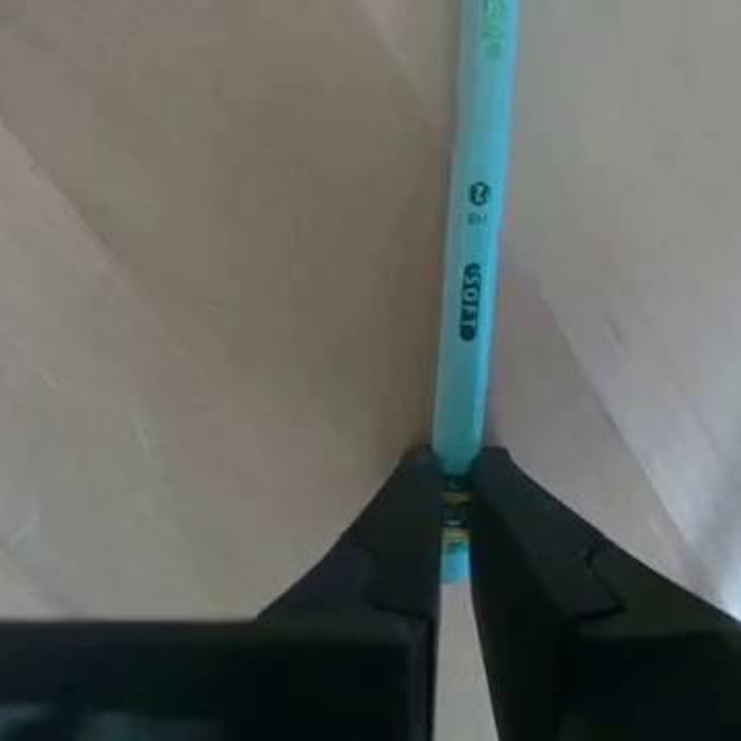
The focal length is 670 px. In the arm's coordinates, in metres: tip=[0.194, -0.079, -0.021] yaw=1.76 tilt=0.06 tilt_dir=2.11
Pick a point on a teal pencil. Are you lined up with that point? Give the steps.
Teal pencil: pixel (460, 420)
Spot straight below the gripper: (452, 485)
Gap right in the image ≈ -0.001 m
Gap up in the image ≈ 0.015 m
Image right, in the arm's axes = (cos(yaw), sin(yaw)) = (cos(1.76), sin(1.76)) = (-0.188, 0.982)
Image up, in the arm's axes = (-sin(yaw), cos(yaw)) = (-0.982, -0.188)
Move = gap right × image right + gap up × image up = -0.001 × (-0.188, 0.982) + 0.015 × (-0.982, -0.188) = (-0.015, -0.004) m
Target = tip + move = (0.194, -0.079) + (-0.015, -0.004) = (0.179, -0.083) m
Distance to move = √((-0.015)² + (-0.004)²) = 0.016 m
Lined up (within 0.02 m)? 0.016 < 0.02, so yes
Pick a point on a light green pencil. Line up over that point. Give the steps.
Light green pencil: pixel (474, 227)
Spot straight below the gripper: (452, 485)
Gap right in the image ≈ 0.000 m
Gap up in the image ≈ 0.043 m
Image right, in the arm's axes = (cos(yaw), sin(yaw)) = (cos(1.76), sin(1.76)) = (-0.188, 0.982)
Image up, in the arm's axes = (-sin(yaw), cos(yaw)) = (-0.982, -0.188)
Move = gap right × image right + gap up × image up = 0.000 × (-0.188, 0.982) + 0.043 × (-0.982, -0.188) = (-0.042, -0.008) m
Target = tip + move = (0.194, -0.079) + (-0.042, -0.008) = (0.152, -0.087) m
Distance to move = √((-0.042)² + (-0.008)²) = 0.043 m
Lined up before the move (within 0.02 m)? 0.043 ≥ 0.02, so no
